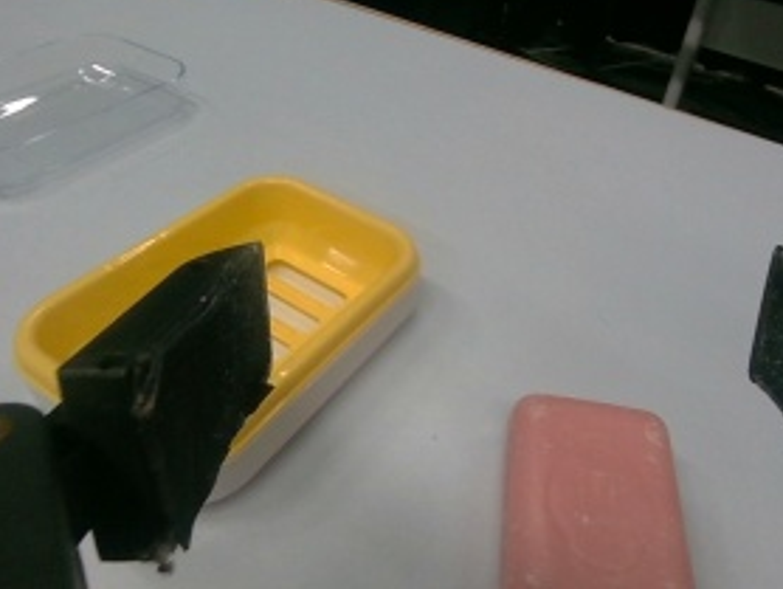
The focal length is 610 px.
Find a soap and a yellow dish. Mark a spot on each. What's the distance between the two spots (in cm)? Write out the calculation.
Soap: pixel (595, 494), depth ≈ 18.2 cm
Yellow dish: pixel (359, 246), depth ≈ 26.7 cm
Gap across the image ≈ 11.1 cm
Depth gap = 26.7 − 18.2 = 8.5 cm
Total distance = √(gap across the image² + depth gap²) = √(11.1² + 8.5²) = 14.0 cm
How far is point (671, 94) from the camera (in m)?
1.723
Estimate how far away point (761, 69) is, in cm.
194.2
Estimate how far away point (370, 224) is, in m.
0.261
